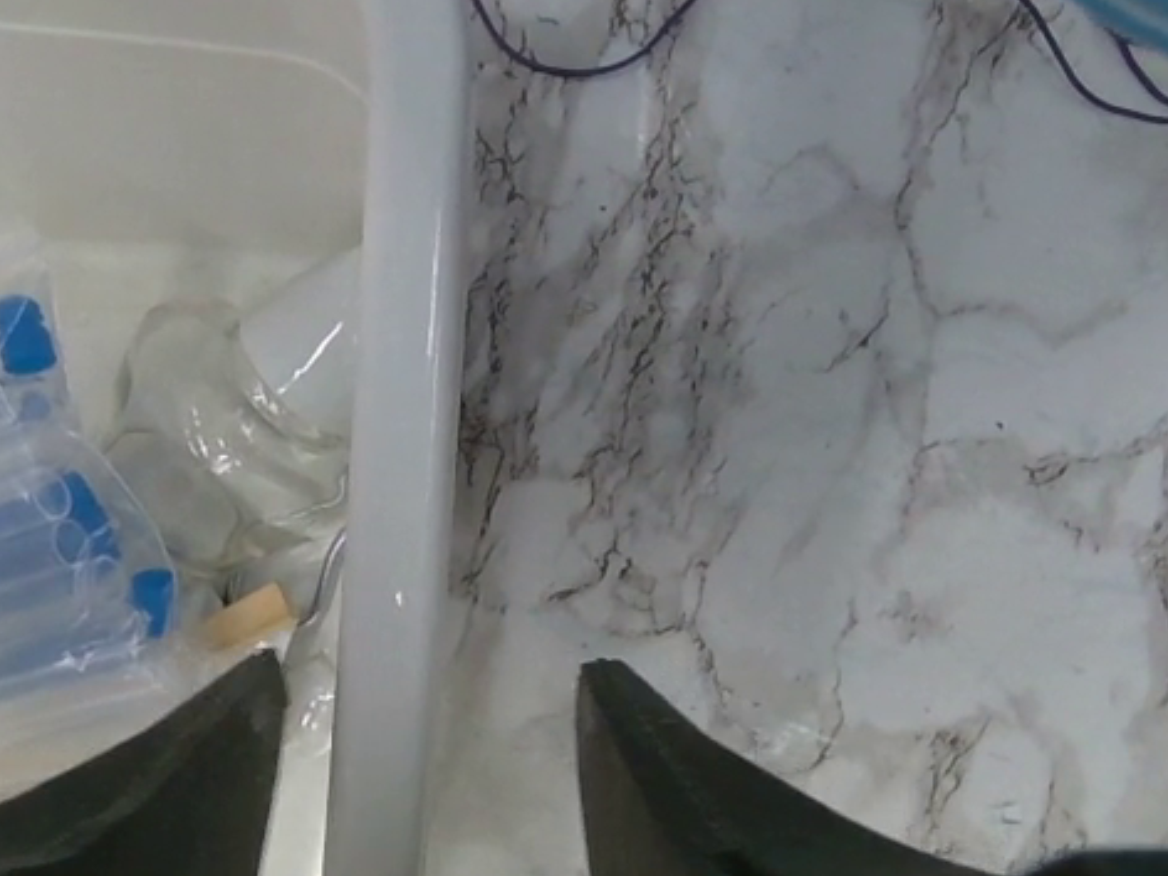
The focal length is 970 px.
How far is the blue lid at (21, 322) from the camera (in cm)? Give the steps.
Actual span ≈ 1.9 cm
Opposite edges: (15, 294), (32, 374)
Span in pixels = √((32 - 15)² + (374 - 294)²) = 82 px
Depth = focal length · actual span / span in pixels = 970 · 1.9 / 82 = 22.5 cm
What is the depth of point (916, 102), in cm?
29.7
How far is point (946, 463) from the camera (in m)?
0.299
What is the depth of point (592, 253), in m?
0.307
